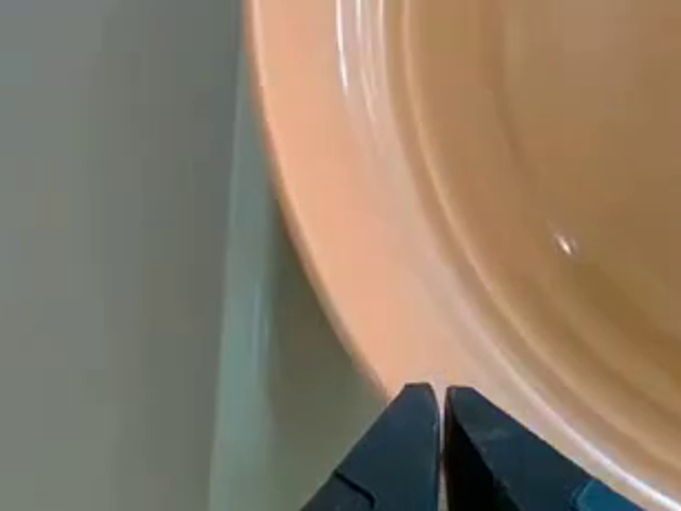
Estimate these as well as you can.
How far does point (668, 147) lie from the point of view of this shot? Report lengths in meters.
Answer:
Maybe 0.134 meters.
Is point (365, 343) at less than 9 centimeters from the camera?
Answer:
No.
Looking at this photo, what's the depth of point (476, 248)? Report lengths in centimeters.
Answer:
About 13.4 centimeters from the camera.
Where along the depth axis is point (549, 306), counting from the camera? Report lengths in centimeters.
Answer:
13.2 centimeters, roughly.
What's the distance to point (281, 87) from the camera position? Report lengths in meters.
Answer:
It's roughly 0.130 meters from the lens.
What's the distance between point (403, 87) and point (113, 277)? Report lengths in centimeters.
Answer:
About 8.2 centimeters apart.
